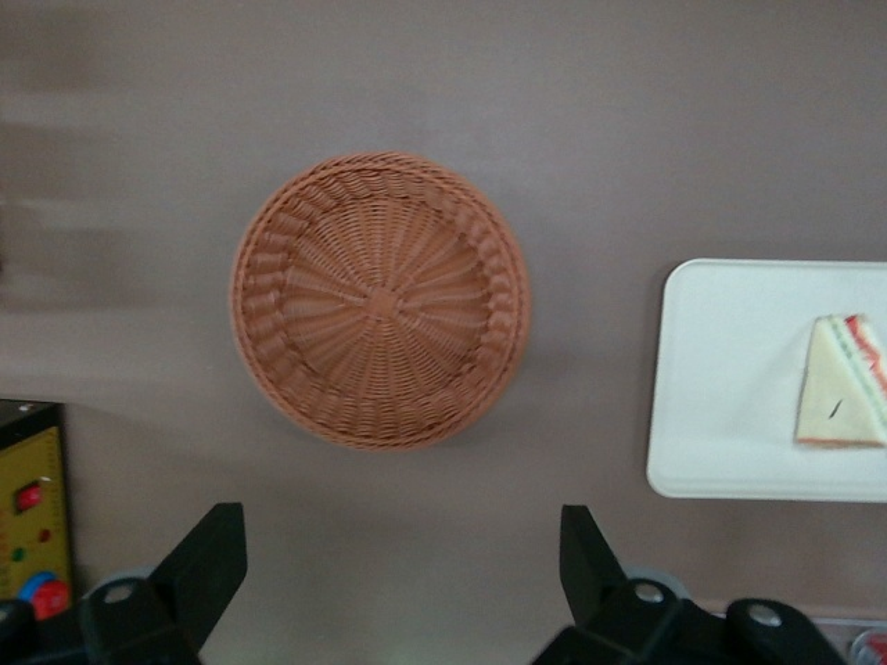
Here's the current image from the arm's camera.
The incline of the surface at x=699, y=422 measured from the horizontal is 0°.
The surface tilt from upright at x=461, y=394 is 39°.
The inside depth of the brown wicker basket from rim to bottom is 5cm.
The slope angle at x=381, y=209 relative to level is 7°.
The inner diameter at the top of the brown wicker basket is 27cm.
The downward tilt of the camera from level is 80°.
